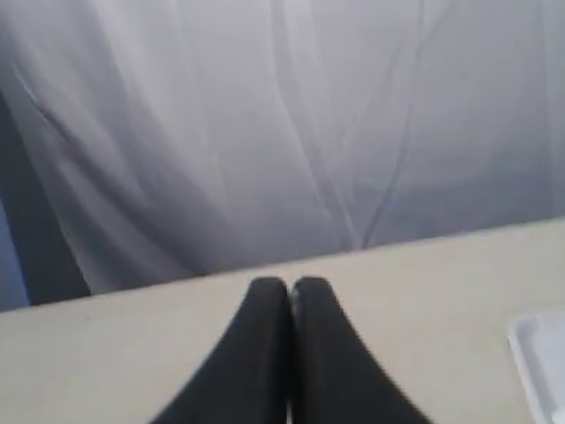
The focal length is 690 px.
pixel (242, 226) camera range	33.9 in
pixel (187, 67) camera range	30.7 in
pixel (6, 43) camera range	31.8 in
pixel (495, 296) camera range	24.2 in
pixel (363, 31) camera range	29.9 in
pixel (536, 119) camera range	31.7 in
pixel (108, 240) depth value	36.3 in
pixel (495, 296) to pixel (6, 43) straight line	23.9 in
